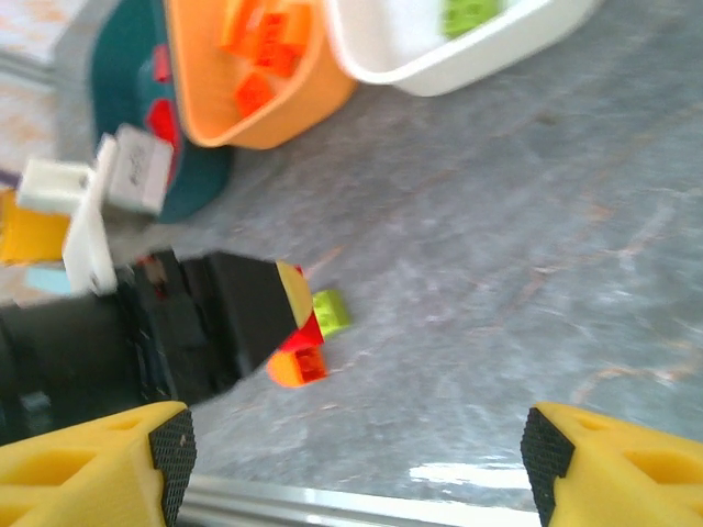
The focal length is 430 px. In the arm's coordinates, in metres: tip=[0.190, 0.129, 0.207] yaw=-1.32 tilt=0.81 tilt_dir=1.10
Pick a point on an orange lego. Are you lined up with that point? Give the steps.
Orange lego: at (253, 93)
Spot straight below the gripper: (567, 332)
Offset right in the image ≈ -0.256 m
Offset up in the image ≈ 0.204 m
Image right, in the arm's axes = (cos(yaw), sin(yaw)) = (cos(-1.32), sin(-1.32)) = (0.248, -0.969)
Image up, in the arm's axes = (-sin(yaw), cos(yaw)) = (0.969, 0.248)
Move = offset right × image right + offset up × image up = -0.256 × (0.248, -0.969) + 0.204 × (0.969, 0.248) = (0.134, 0.299) m
Target = tip + move = (0.190, 0.129) + (0.134, 0.299) = (0.324, 0.428) m
Distance to move = √(0.134² + 0.299²) = 0.328 m
Lined up (within 0.02 m)? 0.328 ≥ 0.02, so no
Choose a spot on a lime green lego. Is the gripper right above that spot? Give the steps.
Lime green lego: at (327, 304)
Spot straight below the gripper: (567, 332)
Offset right in the image ≈ -0.165 m
Offset up in the image ≈ 0.012 m
Image right, in the arm's axes = (cos(yaw), sin(yaw)) = (cos(-1.32), sin(-1.32)) = (0.248, -0.969)
Image up, in the arm's axes = (-sin(yaw), cos(yaw)) = (0.969, 0.248)
Move = offset right × image right + offset up × image up = -0.165 × (0.248, -0.969) + 0.012 × (0.969, 0.248) = (-0.029, 0.163) m
Target = tip + move = (0.190, 0.129) + (-0.029, 0.163) = (0.161, 0.292) m
Distance to move = √((-0.029)² + 0.163²) = 0.166 m
Lined up (within 0.02 m)? 0.166 ≥ 0.02, so no
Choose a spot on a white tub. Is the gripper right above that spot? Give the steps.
White tub: at (387, 41)
Spot straight below the gripper: (567, 332)
Offset right in the image ≈ -0.114 m
Offset up in the image ≈ 0.208 m
Image right, in the arm's axes = (cos(yaw), sin(yaw)) = (cos(-1.32), sin(-1.32)) = (0.248, -0.969)
Image up, in the arm's axes = (-sin(yaw), cos(yaw)) = (0.969, 0.248)
Move = offset right × image right + offset up × image up = -0.114 × (0.248, -0.969) + 0.208 × (0.969, 0.248) = (0.173, 0.162) m
Target = tip + move = (0.190, 0.129) + (0.173, 0.162) = (0.363, 0.291) m
Distance to move = √(0.173² + 0.162²) = 0.237 m
Lined up (within 0.02 m)? 0.237 ≥ 0.02, so no
